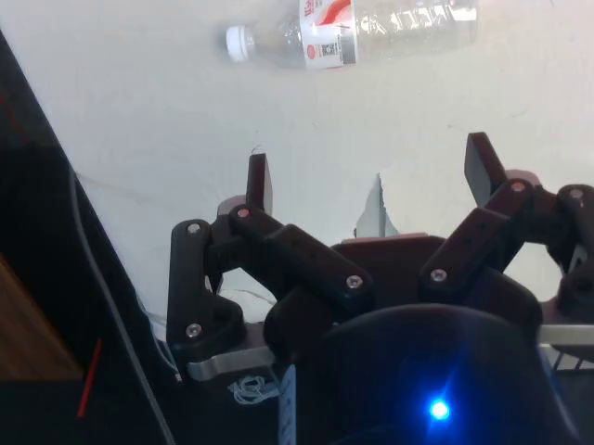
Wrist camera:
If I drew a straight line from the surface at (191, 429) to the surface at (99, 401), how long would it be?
19.6 cm or so.

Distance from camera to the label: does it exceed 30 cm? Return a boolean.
true

